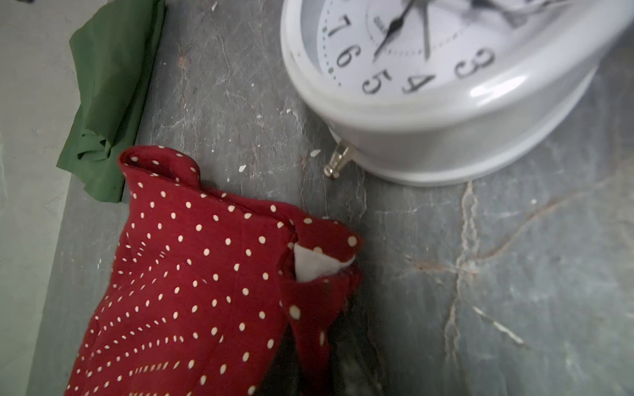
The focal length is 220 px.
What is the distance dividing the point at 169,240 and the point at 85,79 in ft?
1.096

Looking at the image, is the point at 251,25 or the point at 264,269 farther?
the point at 251,25

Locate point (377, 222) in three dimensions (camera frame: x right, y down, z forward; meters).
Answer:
(0.026, 0.013, 0.096)

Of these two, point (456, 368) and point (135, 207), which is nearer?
point (456, 368)

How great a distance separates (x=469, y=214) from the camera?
0.080m

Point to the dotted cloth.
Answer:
(192, 274)

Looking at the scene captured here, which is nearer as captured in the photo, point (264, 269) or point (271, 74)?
point (264, 269)

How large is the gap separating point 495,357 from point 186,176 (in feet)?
0.566

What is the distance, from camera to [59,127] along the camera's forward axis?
40.0 cm

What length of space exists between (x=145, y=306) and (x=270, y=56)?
0.599 ft

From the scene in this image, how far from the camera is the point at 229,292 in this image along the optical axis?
0.124 metres

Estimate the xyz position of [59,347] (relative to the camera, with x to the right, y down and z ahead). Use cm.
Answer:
(-33.1, 19.2, 28.6)

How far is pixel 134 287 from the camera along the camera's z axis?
0.166 m

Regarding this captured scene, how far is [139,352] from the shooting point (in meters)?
0.153

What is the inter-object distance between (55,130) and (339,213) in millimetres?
569

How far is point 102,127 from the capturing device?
0.727 feet

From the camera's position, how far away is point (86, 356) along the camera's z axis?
184 millimetres

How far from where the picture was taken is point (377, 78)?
0.198 feet
